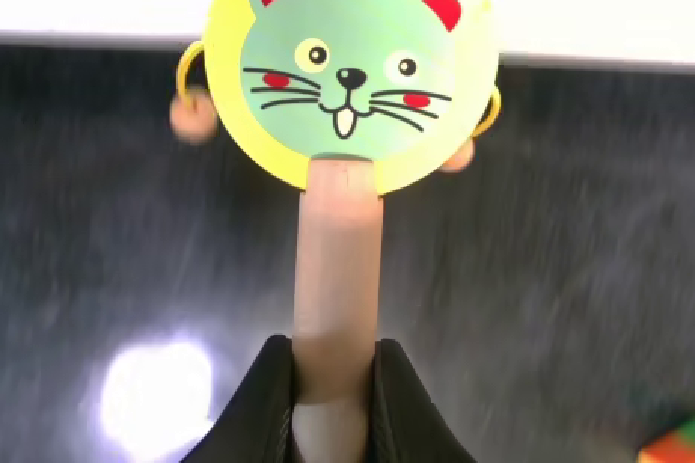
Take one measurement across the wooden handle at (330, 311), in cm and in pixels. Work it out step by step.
Actual span ≈ 1.3 cm
Opposite edges: (295, 309), (376, 314)
Apparent span = √((376 − 295)² + (314 − 309)²) = 81 px
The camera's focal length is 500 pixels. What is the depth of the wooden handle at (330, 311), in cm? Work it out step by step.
Distance = focal length × actual span / apparent span = 500 × 1.3 / 81 = 8.0 cm
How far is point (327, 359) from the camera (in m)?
0.076
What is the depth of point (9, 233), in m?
0.219
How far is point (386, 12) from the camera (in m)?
0.076
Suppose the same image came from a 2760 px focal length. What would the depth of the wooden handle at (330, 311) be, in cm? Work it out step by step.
Distance = focal length × actual span / apparent span = 2760 × 1.3 / 81 = 44.3 cm
